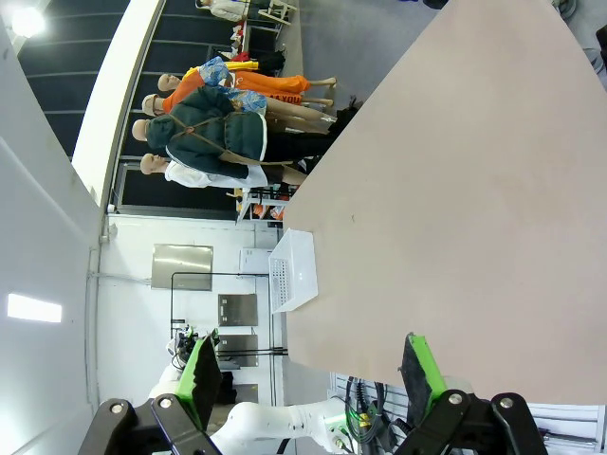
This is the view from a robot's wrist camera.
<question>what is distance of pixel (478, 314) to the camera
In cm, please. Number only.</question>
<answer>40.8</answer>
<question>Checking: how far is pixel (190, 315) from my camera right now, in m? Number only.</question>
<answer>4.088</answer>
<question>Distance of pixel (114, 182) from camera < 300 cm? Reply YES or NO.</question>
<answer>NO</answer>
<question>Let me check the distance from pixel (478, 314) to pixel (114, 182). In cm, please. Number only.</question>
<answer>477.0</answer>
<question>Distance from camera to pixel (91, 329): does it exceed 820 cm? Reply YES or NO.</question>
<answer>NO</answer>
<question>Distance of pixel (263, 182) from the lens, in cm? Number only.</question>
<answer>268.1</answer>
